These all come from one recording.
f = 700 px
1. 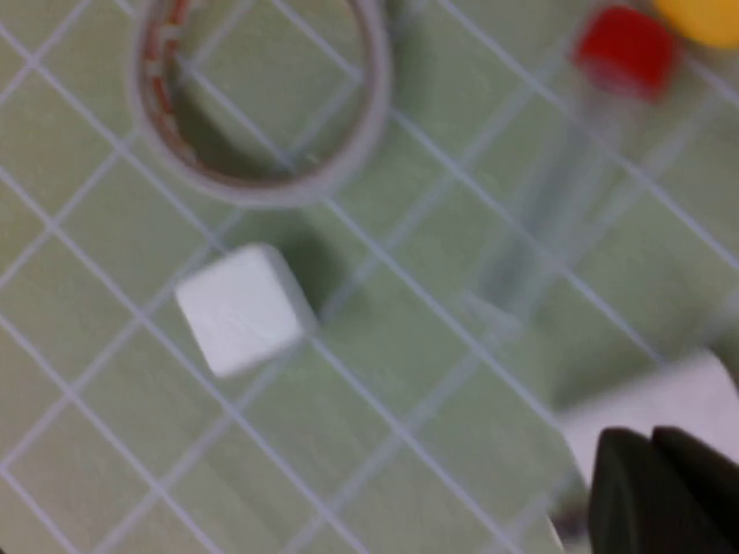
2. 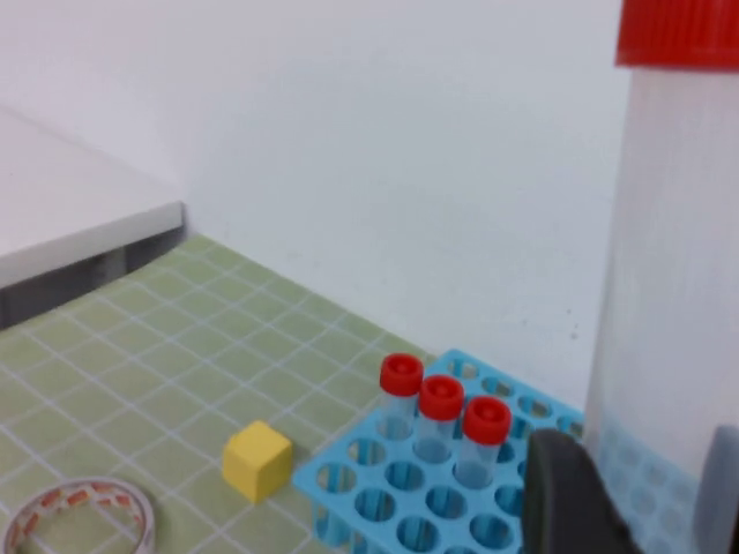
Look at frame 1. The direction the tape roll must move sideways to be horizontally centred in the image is right.
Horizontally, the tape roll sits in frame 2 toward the left.
